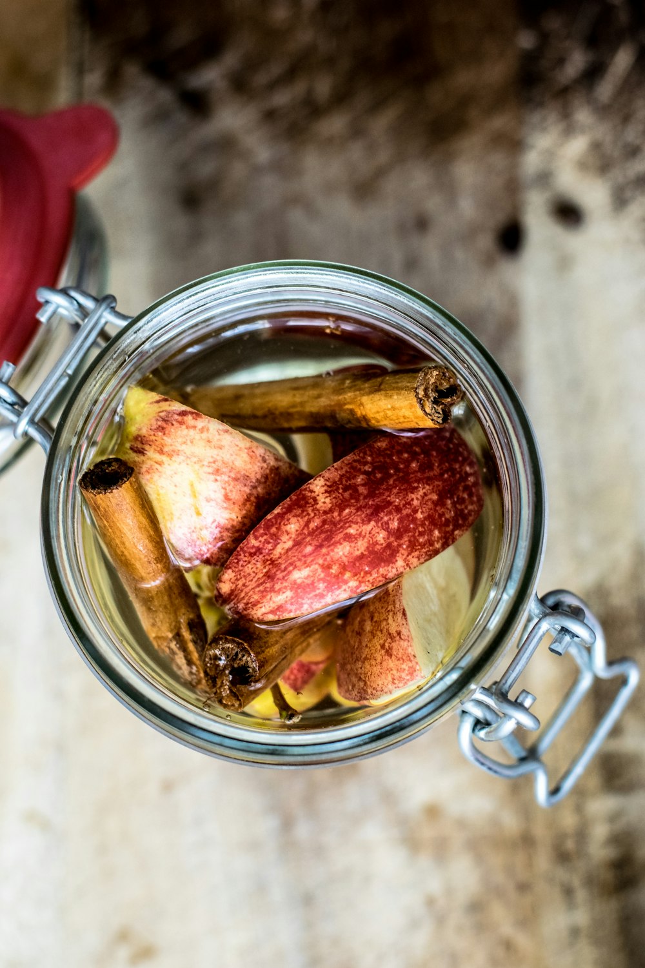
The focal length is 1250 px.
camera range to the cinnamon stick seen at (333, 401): 9.8 inches
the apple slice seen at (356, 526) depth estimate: 9.2 inches
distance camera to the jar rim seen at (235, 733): 9.2 inches
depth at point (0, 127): 11.0 inches
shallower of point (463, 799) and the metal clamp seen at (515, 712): the metal clamp seen at (515, 712)
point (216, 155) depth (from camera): 12.4 inches
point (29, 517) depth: 12.1 inches
